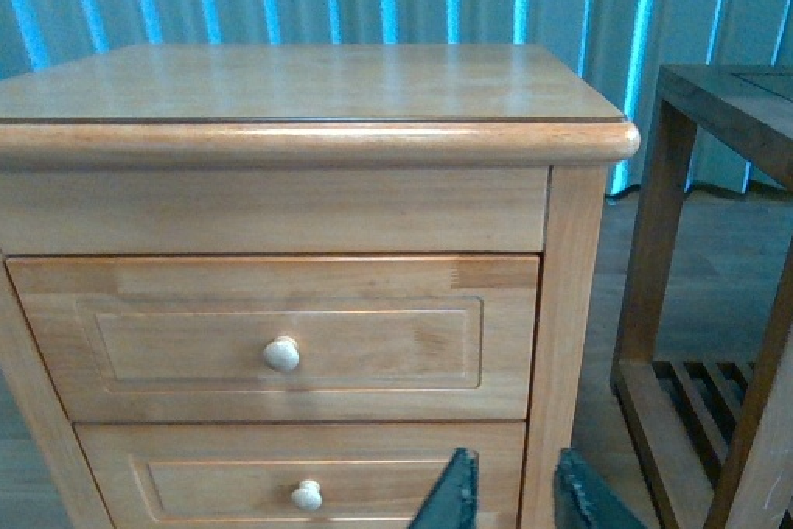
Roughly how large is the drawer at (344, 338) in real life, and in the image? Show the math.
Physical size ≈ 36.9 cm
Edges: (38, 340), (532, 337)
Size in the image = sqrt((532 - 38)^2 + (340 - 337)^2) = 494 px
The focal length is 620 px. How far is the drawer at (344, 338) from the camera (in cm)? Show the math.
Distance from the camera = focal length * physical size / size in the image = 620 * 36.9 / 494 = 46.3 cm
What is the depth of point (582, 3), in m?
1.373
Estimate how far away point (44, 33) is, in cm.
144.5
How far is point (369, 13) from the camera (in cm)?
139.6
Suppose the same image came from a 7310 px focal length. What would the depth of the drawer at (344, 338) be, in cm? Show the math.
Distance from the camera = focal length * physical size / size in the image = 7310 * 36.9 / 494 = 546.0 cm
